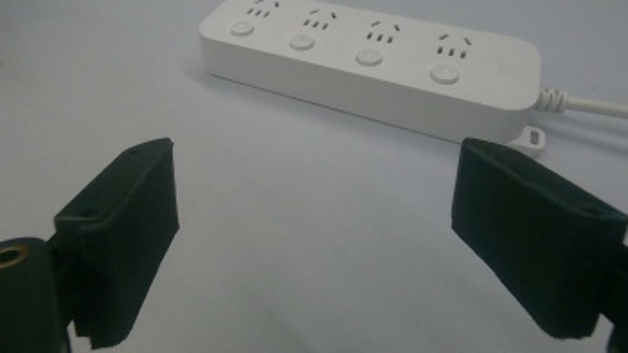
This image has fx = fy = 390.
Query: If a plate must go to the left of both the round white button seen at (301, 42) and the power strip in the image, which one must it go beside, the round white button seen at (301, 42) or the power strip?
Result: the round white button
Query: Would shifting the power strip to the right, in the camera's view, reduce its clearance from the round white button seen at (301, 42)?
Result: no
